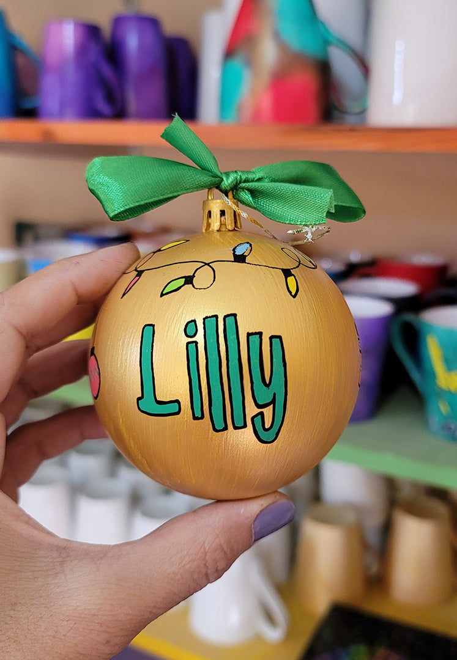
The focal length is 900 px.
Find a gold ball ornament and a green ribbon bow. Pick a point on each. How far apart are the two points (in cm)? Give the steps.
Gold ball ornament: pixel (224, 361), depth ≈ 25.7 cm
Green ribbon bow: pixel (246, 187), depth ≈ 28.0 cm
Difference in the image plane ≈ 5.4 cm
Depth difference = 28.0 - 25.7 = 2.3 cm
Distance = √(difference in the image plane² + depth difference²) = √(5.4² + 2.3²) = 5.9 cm
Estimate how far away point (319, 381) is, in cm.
26.3
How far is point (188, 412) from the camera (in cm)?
25.9
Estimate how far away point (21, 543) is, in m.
0.264
